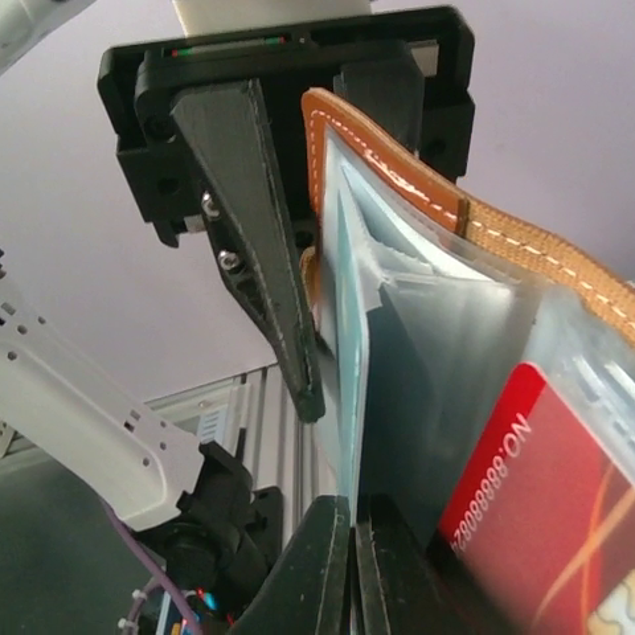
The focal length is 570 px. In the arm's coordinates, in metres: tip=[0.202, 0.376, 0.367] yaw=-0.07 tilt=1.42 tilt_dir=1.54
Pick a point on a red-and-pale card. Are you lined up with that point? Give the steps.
Red-and-pale card: at (570, 554)
Where the gripper would land if it went straight down: (360, 524)
Error right in the picture: about 0.030 m
Error up in the picture: about -0.023 m
Picture right, in the arm's axes = (cos(yaw), sin(yaw)) = (cos(-0.07), sin(-0.07)) = (0.998, -0.070)
Picture up, in the arm's axes = (-sin(yaw), cos(yaw)) = (0.070, 0.998)
Move = error right * picture right + error up * picture up = 0.030 * (0.998, -0.070) + (-0.023) * (0.070, 0.998) = (0.028, -0.025) m
Target = tip + move = (0.202, 0.376) + (0.028, -0.025) = (0.230, 0.351) m
Length of the move = sqrt(0.028^2 + (-0.025)^2) = 0.038 m
Lined up (within 0.02 m)? 0.038 >= 0.02, so no
